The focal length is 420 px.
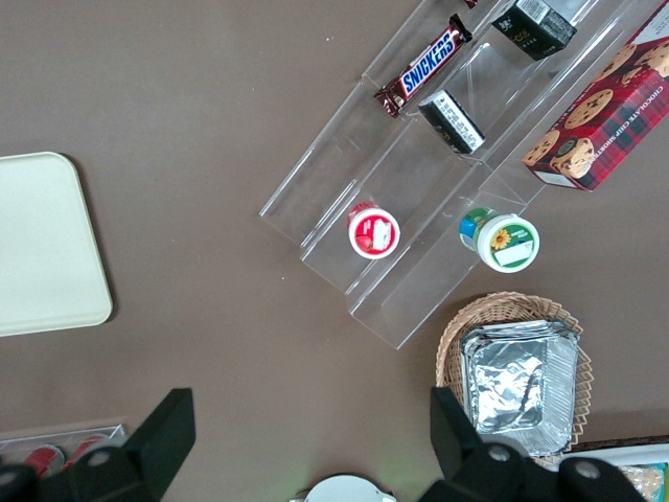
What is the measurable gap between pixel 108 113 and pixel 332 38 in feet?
1.031

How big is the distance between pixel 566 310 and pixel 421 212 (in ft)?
0.888

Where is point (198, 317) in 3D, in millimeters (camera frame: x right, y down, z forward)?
(-218, 106, 635)

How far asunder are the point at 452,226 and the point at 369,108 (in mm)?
200

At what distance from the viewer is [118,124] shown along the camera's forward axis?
1.837ft

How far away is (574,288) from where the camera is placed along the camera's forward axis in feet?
2.114

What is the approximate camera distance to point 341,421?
688 millimetres

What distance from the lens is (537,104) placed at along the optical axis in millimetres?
494

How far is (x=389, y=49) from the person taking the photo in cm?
54.8

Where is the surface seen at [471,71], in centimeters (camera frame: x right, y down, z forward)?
(17.4, -23.4, 55.3)

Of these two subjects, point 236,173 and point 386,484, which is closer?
point 236,173

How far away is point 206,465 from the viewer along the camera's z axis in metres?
0.699

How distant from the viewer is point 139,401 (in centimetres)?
66.7

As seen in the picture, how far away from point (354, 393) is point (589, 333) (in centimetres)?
38.7

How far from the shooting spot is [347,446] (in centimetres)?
70.0

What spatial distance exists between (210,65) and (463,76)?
13.14 inches

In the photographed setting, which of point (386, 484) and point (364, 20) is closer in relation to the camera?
point (364, 20)

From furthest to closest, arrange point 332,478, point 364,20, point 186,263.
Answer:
point 332,478 > point 186,263 > point 364,20

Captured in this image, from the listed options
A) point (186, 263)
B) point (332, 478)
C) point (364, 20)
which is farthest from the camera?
point (332, 478)

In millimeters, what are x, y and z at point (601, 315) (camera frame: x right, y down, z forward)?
(412, 107, 661)

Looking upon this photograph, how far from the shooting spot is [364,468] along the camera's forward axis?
2.349ft

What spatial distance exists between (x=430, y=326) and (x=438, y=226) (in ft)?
0.537
